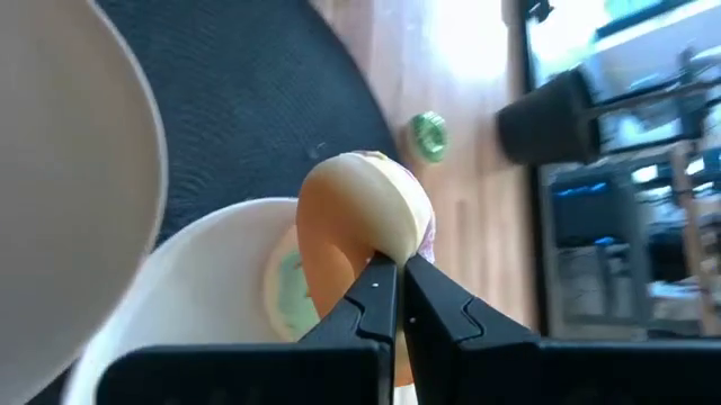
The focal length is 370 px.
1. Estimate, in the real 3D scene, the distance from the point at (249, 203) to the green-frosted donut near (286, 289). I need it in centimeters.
5.2 centimeters
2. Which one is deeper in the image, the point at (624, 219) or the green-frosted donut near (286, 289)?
the point at (624, 219)
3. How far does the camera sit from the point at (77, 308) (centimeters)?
13.5 centimeters
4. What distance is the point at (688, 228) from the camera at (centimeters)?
273.0 centimeters
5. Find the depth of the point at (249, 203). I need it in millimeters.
196 millimeters
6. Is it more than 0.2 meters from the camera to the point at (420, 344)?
nope
